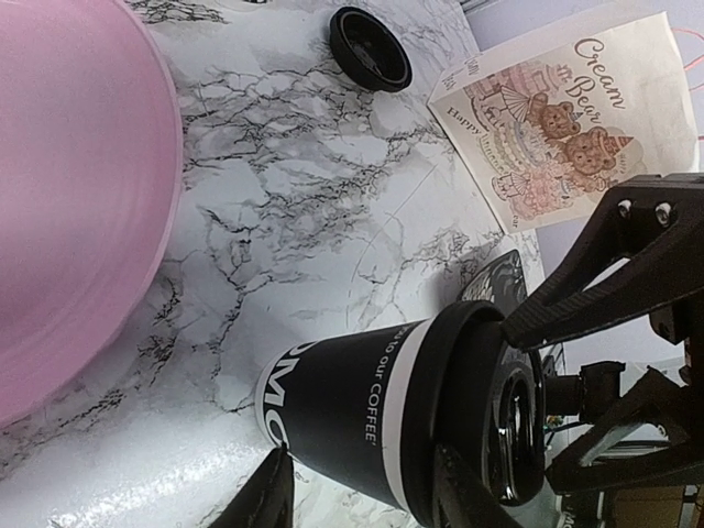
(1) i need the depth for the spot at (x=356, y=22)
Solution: Maybe 28 centimetres.
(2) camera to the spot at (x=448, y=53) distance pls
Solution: Roughly 47 centimetres.
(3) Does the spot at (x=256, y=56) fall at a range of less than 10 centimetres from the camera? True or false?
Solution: false
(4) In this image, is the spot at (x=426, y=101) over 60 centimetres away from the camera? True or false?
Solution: false
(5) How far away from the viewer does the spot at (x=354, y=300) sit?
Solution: Maybe 24 centimetres.
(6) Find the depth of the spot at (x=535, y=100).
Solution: 32 centimetres.
